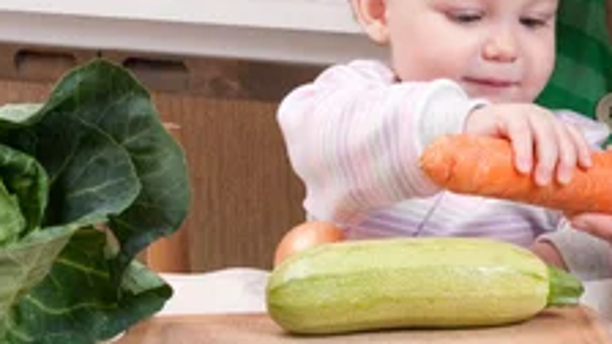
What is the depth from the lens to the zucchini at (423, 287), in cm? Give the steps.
Edges: (265, 297), (579, 281)
Actual span parallel to the image plane ≈ 20.5 cm
Span in pixels = √((579 - 265)² + (297 - 281)²) = 314 px
Focal length ≈ 1580 px
Distance from the camera = focal length × actual span / span in pixels = 1580 × 20.5 / 314 = 103.2 cm
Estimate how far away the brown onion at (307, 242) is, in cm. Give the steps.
Edges: (273, 260), (342, 232)
Actual span parallel to the image plane ≈ 5.6 cm
Span in pixels = √((342 - 273)² + (260 - 232)²) = 74 px
Distance from the camera = focal length × actual span / span in pixels = 1580 × 5.6 / 74 = 119.6 cm
